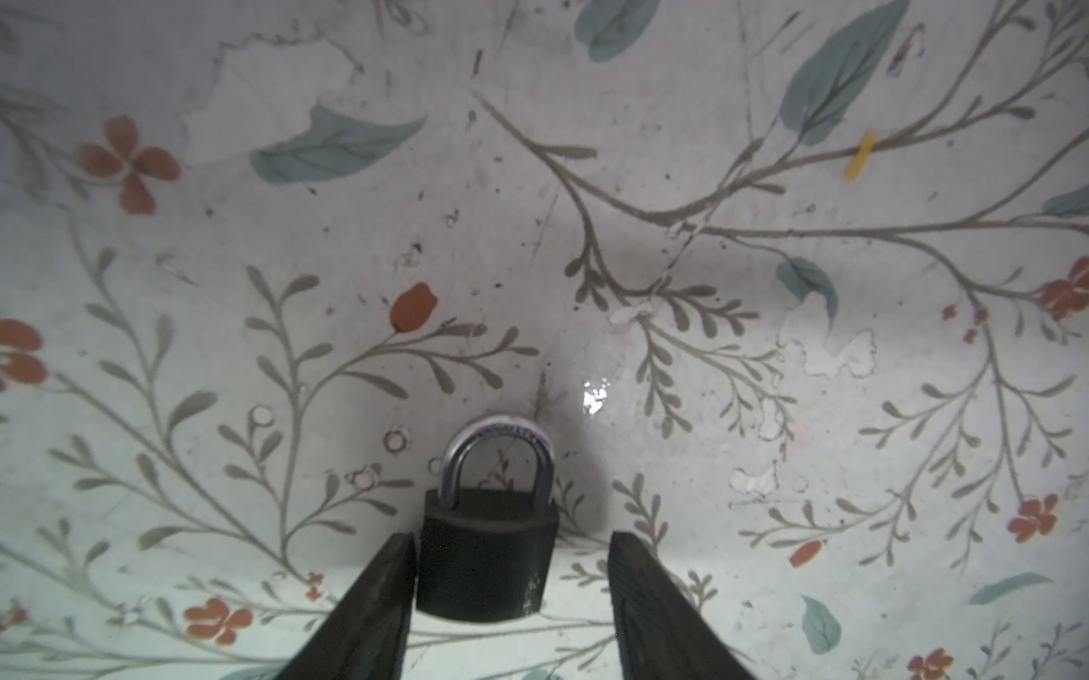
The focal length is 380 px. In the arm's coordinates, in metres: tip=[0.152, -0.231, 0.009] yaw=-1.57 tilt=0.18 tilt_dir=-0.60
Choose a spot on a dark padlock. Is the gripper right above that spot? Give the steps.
Dark padlock: pixel (486, 559)
Where the gripper would land: (509, 556)
Error right in the picture: about -0.006 m
Error up in the picture: about 0.007 m
Picture right, in the arm's axes = (cos(yaw), sin(yaw)) = (cos(-1.57), sin(-1.57)) = (0.001, -1.000)
Picture up, in the arm's axes = (-sin(yaw), cos(yaw)) = (1.000, 0.001)
Move = error right * picture right + error up * picture up = -0.006 * (0.001, -1.000) + 0.007 * (1.000, 0.001) = (0.007, 0.006) m
Goal = tip + move = (0.152, -0.231) + (0.007, 0.006) = (0.159, -0.225) m
Distance to move = sqrt(0.007^2 + 0.006^2) = 0.009 m
Lined up (within 0.02 m)? 0.009 < 0.02, so yes
